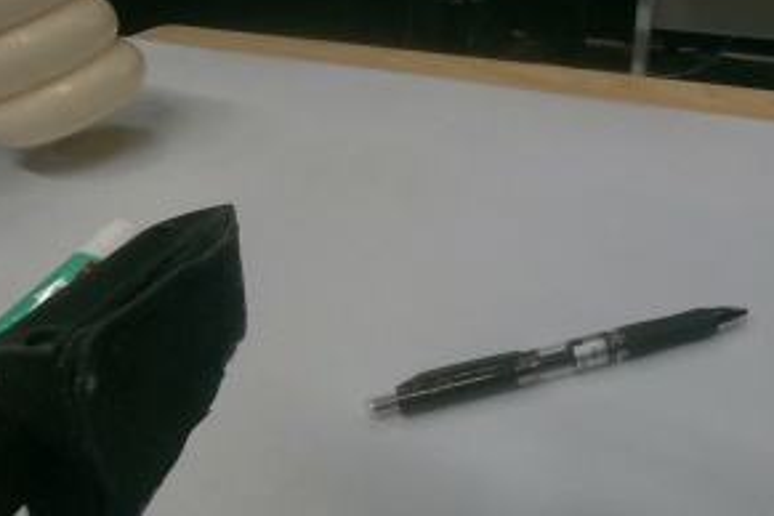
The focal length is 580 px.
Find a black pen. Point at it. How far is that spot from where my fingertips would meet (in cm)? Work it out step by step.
Where the fingertips would meet: pixel (510, 230), depth ≈ 11.2 cm
Black pen: pixel (557, 360), depth ≈ 21.1 cm
Forward = object depth − fingertip depth = 21.1 − 11.2 = 9.9 cm
Right of the fingertips ≈ 2.5 cm
Down from the fingertips ≈ 5.3 cm
Total distance = √(forward² + right² + down²) = √(9.9² + 2.5² + 5.3²) = 11.5 cm
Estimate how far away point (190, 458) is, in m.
0.20
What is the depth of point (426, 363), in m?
0.22
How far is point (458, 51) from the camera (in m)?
1.91
